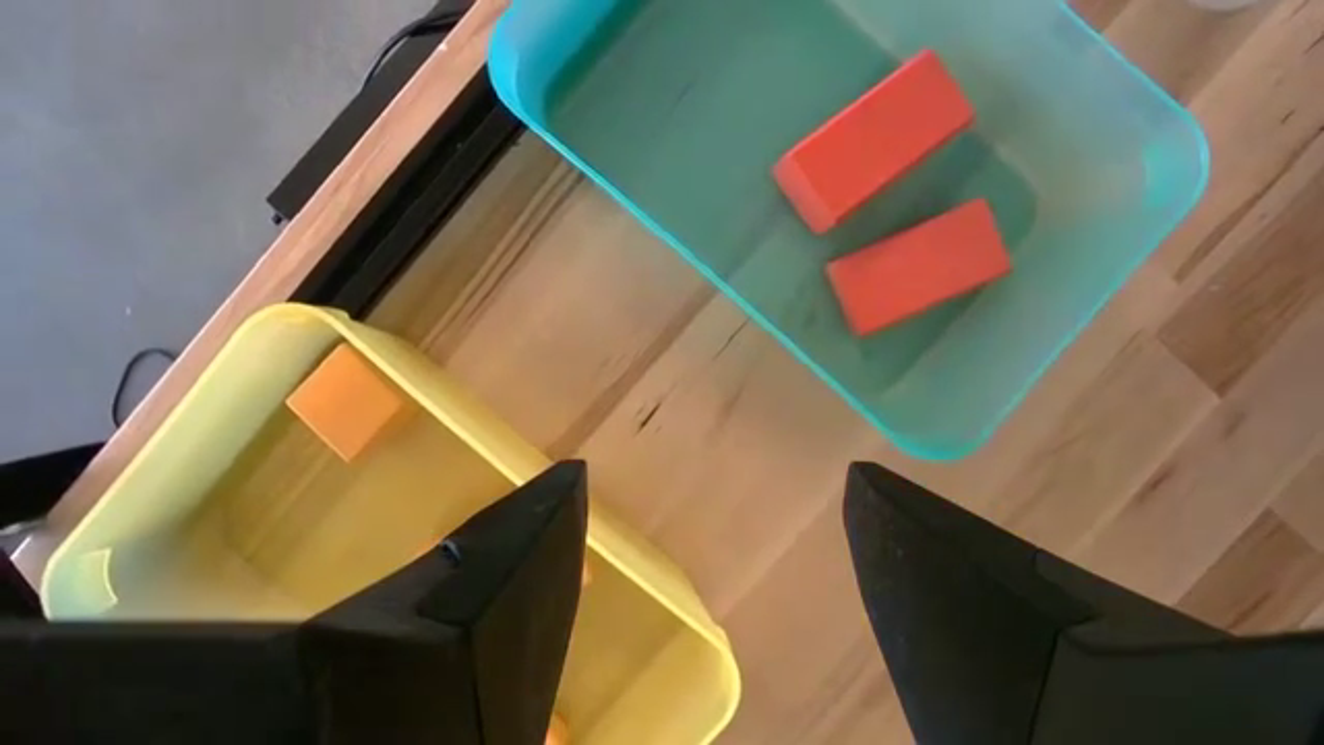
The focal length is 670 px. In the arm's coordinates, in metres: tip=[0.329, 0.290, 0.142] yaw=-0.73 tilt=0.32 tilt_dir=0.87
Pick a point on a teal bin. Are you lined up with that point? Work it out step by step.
Teal bin: at (673, 90)
Spot straight below the gripper: (698, 417)
Gap right in the image: about -0.009 m
Gap up in the image: about 0.124 m
Image right, in the arm's axes = (cos(yaw), sin(yaw)) = (cos(-0.73), sin(-0.73)) = (0.745, -0.667)
Image up, in the arm's axes = (-sin(yaw), cos(yaw)) = (0.667, 0.745)
Move = gap right * image right + gap up * image up = -0.009 * (0.745, -0.667) + 0.124 * (0.667, 0.745) = (0.076, 0.098) m
Goal = tip + move = (0.329, 0.290) + (0.076, 0.098) = (0.405, 0.388) m
Length of the move = sqrt(0.076^2 + 0.098^2) = 0.124 m
Lined up (within 0.02 m)? 0.124 >= 0.02, so no
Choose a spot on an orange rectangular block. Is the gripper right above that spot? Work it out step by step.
Orange rectangular block: at (346, 402)
Spot straight below the gripper: (698, 417)
Gap right in the image: about -0.121 m
Gap up in the image: about 0.009 m
Image right, in the arm's axes = (cos(yaw), sin(yaw)) = (cos(-0.73), sin(-0.73)) = (0.745, -0.667)
Image up, in the arm's axes = (-sin(yaw), cos(yaw)) = (0.667, 0.745)
Move = gap right * image right + gap up * image up = -0.121 * (0.745, -0.667) + 0.009 * (0.667, 0.745) = (-0.084, 0.087) m
Goal = tip + move = (0.329, 0.290) + (-0.084, 0.087) = (0.245, 0.377) m
Length of the move = sqrt((-0.084)^2 + 0.087^2) = 0.121 m
Lined up (within 0.02 m)? 0.121 >= 0.02, so no
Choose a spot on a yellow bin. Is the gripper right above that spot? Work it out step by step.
Yellow bin: at (241, 528)
Spot straight below the gripper: (698, 417)
Gap right in the image: about -0.179 m
Gap up in the image: about -0.042 m
Image right, in the arm's axes = (cos(yaw), sin(yaw)) = (cos(-0.73), sin(-0.73)) = (0.745, -0.667)
Image up, in the arm's axes = (-sin(yaw), cos(yaw)) = (0.667, 0.745)
Move = gap right * image right + gap up * image up = -0.179 * (0.745, -0.667) + (-0.042) * (0.667, 0.745) = (-0.161, 0.088) m
Goal = tip + move = (0.329, 0.290) + (-0.161, 0.088) = (0.168, 0.378) m
Length of the move = sqrt((-0.161)^2 + 0.088^2) = 0.183 m
Lined up (within 0.02 m)? 0.183 >= 0.02, so no
